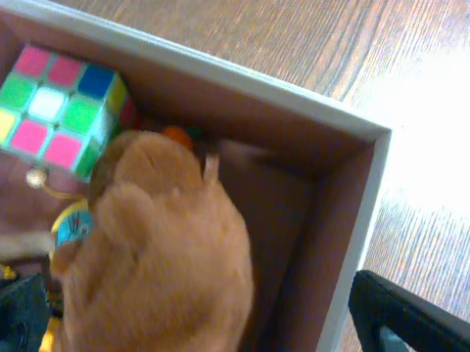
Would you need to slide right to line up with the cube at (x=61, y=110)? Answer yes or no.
no
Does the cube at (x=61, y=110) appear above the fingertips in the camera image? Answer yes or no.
yes
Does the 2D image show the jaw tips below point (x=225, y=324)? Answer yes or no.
no
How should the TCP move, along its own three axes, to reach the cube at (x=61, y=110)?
left 6.9 centimeters, then up 3.2 centimeters, then forward 8.3 centimeters
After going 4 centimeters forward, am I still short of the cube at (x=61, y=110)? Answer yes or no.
yes
